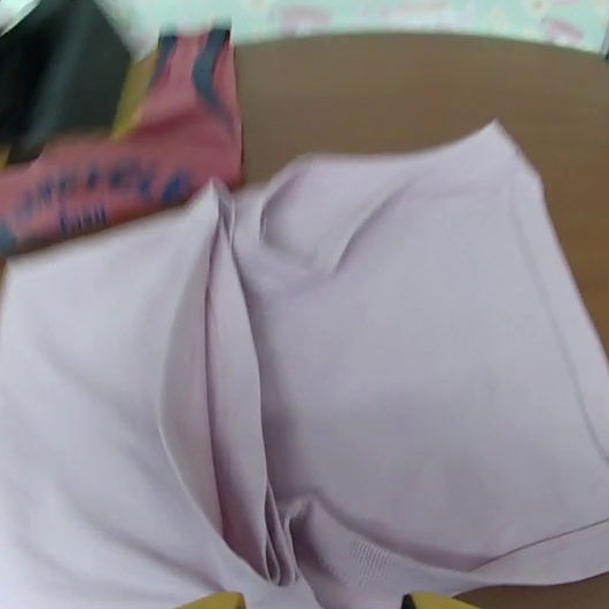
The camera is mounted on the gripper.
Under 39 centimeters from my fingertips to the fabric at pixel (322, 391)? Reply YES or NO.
YES.
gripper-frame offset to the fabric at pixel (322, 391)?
0.9 centimeters to the left; 4.1 centimeters down; 15.1 centimeters forward.
